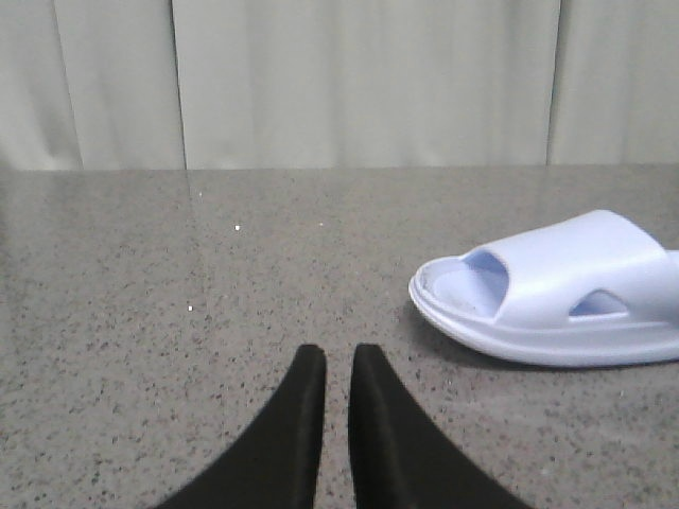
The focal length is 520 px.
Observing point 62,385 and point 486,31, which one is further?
point 486,31

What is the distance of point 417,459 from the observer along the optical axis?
0.237 ft

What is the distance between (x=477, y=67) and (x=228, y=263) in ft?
1.26

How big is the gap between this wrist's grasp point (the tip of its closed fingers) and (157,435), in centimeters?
14.8

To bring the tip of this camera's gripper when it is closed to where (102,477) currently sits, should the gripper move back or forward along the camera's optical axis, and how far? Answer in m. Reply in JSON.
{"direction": "forward", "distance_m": 0.092}

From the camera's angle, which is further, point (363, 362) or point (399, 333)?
point (399, 333)

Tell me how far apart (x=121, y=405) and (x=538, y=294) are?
0.21 metres

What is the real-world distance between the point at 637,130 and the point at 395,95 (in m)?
0.31

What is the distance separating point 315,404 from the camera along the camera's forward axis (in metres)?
0.09

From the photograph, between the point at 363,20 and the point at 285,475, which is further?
the point at 363,20

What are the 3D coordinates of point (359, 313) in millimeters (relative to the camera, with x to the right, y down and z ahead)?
(12, 49, 321)

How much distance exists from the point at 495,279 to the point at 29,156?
0.56m

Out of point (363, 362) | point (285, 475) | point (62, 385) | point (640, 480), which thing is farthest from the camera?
point (62, 385)

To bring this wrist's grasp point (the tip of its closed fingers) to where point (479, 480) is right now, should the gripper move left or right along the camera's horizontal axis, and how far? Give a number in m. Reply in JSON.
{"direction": "right", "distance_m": 0.018}

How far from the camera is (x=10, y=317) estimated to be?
321 mm

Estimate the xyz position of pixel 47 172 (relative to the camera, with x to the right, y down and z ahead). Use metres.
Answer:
(-0.342, -0.071, 0.616)

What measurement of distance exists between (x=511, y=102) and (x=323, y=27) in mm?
235

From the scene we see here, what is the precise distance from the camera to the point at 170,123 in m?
0.60

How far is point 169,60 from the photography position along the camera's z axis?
57.0 cm

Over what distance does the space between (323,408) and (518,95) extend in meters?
0.60

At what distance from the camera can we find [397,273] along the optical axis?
1.216 ft

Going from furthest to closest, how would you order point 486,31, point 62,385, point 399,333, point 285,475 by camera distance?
point 486,31 → point 399,333 → point 62,385 → point 285,475

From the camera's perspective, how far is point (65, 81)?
0.57m

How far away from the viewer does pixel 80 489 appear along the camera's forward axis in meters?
0.20

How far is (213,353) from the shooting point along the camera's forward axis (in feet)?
0.93

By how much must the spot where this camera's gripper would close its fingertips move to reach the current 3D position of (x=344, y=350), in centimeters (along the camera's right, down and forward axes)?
(0.3, 3.1, 16.9)

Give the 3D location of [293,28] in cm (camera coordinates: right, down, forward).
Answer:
(-5.0, -22.0, 56.3)
